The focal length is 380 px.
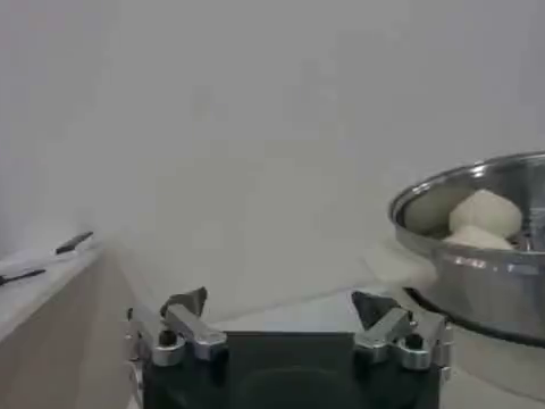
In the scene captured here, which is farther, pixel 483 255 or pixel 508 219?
pixel 508 219

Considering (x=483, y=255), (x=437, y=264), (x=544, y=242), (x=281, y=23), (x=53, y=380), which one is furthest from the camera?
(x=53, y=380)

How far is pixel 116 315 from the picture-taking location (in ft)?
2.411

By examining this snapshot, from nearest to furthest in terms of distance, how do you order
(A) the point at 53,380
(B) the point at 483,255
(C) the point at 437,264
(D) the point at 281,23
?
1. (B) the point at 483,255
2. (C) the point at 437,264
3. (D) the point at 281,23
4. (A) the point at 53,380

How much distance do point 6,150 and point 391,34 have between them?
68.8 centimetres

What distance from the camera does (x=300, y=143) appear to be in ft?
2.130

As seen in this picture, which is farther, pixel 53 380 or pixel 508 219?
pixel 53 380

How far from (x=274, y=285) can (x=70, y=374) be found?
0.460 meters

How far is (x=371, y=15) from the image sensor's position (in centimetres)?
59.0

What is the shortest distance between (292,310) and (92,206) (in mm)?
416

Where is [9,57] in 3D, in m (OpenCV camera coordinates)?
(-0.444, -0.248, 0.614)

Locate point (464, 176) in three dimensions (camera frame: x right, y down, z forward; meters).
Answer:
(0.244, -0.035, 0.481)

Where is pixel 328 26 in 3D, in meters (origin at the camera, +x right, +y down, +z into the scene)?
(0.089, -0.284, 0.598)

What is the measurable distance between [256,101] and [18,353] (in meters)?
0.682

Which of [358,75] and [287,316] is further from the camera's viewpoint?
[287,316]

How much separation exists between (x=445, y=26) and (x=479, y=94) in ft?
0.405

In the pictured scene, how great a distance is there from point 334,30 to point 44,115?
1.680 ft

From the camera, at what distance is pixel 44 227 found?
2.248 feet

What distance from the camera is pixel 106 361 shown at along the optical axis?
0.756 metres

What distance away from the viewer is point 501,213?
0.431 m

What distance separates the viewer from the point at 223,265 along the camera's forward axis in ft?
2.324

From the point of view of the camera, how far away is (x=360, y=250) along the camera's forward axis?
0.699m

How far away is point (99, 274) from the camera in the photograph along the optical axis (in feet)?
2.303
